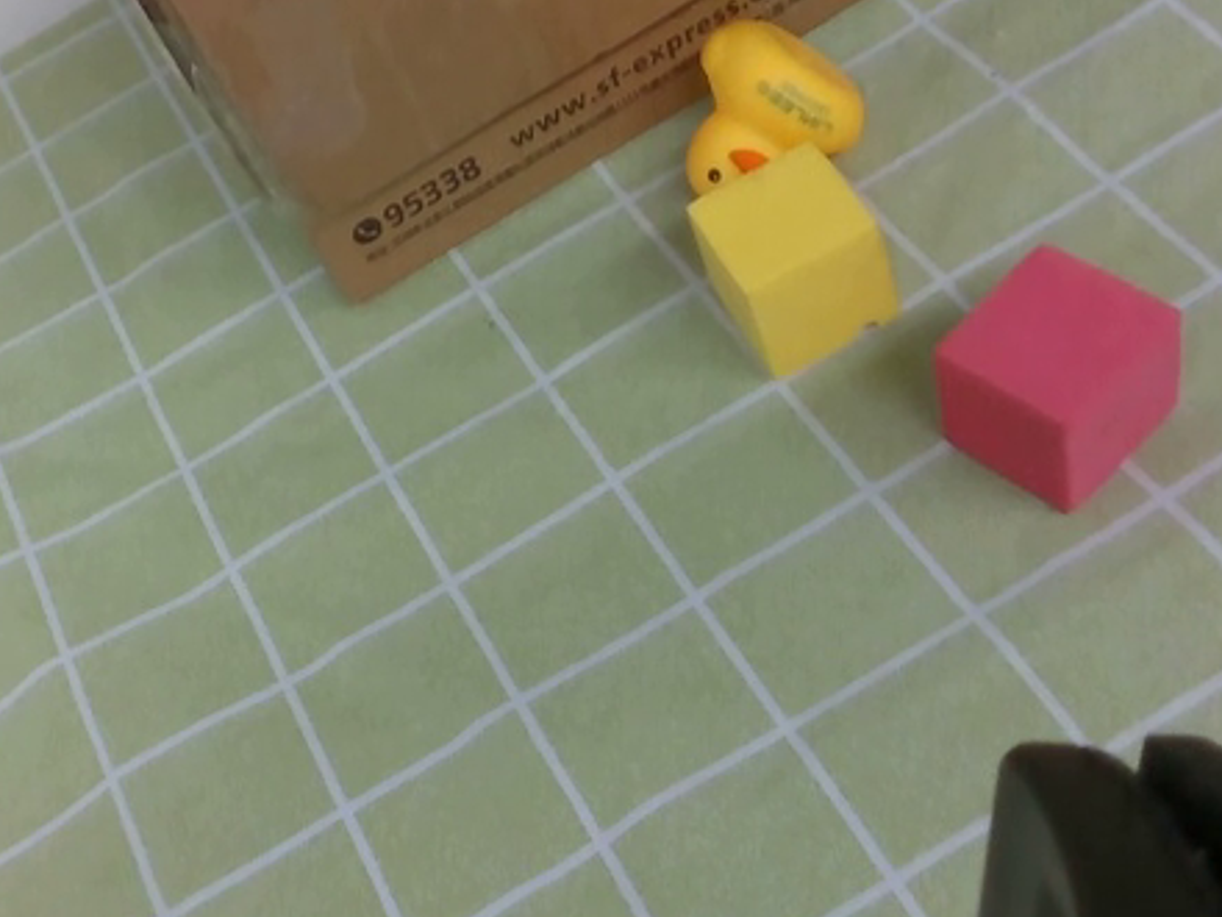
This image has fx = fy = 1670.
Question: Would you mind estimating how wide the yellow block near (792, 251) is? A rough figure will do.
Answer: 4 cm.

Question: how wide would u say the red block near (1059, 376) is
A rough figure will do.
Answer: 5 cm.

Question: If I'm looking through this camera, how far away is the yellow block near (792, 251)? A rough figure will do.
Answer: 41 cm.

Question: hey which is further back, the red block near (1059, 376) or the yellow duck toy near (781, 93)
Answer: The yellow duck toy.

